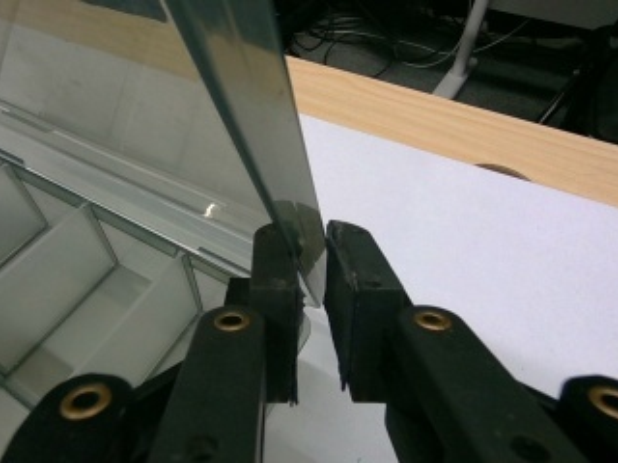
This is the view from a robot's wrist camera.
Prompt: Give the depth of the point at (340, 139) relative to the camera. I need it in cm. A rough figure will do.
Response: around 25 cm

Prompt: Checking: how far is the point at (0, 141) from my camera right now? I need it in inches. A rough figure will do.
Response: around 7 in

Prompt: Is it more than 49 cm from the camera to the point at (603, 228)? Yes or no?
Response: no

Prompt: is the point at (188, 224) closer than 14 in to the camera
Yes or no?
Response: yes

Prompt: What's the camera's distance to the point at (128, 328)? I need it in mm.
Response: around 129 mm

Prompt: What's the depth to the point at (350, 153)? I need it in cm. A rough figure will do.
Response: around 25 cm

